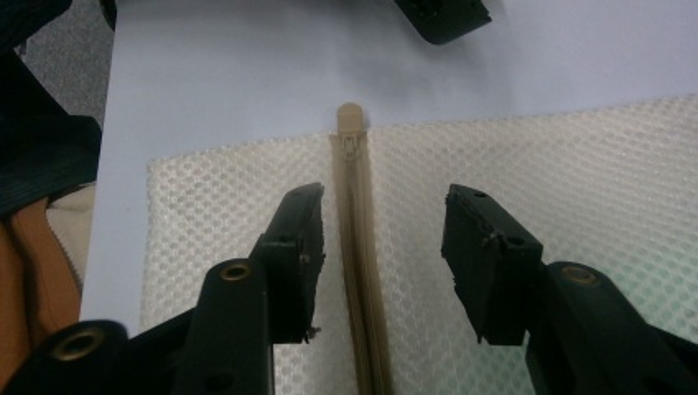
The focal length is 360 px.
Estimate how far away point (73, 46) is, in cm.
92.6
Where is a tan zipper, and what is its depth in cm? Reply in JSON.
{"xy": [353, 176], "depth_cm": 14.3}
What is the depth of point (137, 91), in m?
0.16
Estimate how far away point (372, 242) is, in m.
0.13
